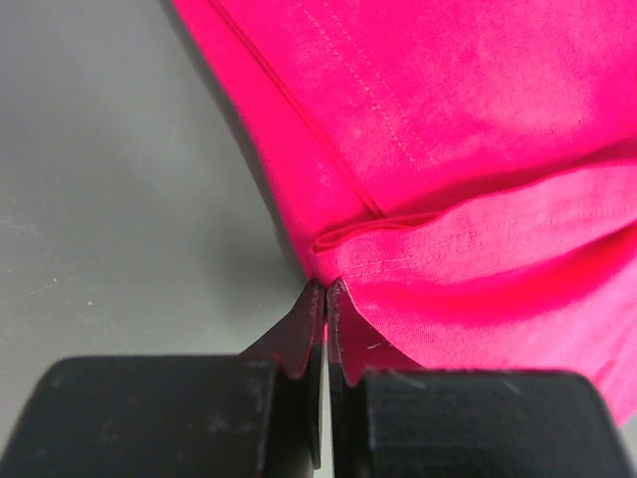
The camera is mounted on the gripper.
Checking: how far is the point at [34, 54] from my camera right now in metres?
Answer: About 0.096 m.
Is the point at [385, 188] set back farther from the camera than the point at [89, 145]? (yes/no)
Answer: yes
Which of the point at [278, 150] and the point at [498, 157] is the camera farther from?
Answer: The point at [498, 157] is the farther one.
how far between the point at [34, 54] and the point at [385, 188]
(in metres)
Answer: ~0.104 m
